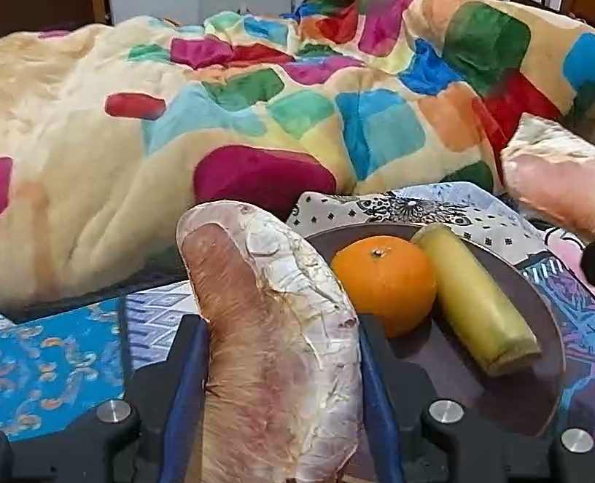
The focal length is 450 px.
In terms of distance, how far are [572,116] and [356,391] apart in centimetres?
62.1

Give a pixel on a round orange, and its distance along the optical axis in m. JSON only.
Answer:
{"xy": [384, 283], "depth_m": 0.235}

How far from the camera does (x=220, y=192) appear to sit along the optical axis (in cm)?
42.4

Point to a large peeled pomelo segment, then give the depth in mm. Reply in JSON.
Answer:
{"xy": [273, 378], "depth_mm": 106}

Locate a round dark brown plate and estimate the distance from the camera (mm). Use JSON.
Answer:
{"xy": [542, 368], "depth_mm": 223}

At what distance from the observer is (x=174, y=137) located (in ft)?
1.473

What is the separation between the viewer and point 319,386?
0.100 metres

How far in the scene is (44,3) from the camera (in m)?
1.917

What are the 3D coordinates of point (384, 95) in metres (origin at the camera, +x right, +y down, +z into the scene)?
(0.124, -0.205, 0.599)

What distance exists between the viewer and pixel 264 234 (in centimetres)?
12.3

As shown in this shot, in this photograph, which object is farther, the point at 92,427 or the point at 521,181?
the point at 521,181

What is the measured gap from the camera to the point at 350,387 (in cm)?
10.1

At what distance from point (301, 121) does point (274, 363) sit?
0.469 m

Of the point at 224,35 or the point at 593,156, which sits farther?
the point at 224,35

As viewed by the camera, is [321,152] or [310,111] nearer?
[321,152]

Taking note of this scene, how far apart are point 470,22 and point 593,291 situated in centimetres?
52.7

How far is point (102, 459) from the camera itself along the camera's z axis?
0.064 meters

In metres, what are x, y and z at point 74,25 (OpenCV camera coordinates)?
(-1.245, -1.191, 2.066)

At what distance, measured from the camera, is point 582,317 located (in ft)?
0.876

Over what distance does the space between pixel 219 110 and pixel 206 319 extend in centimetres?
45.2
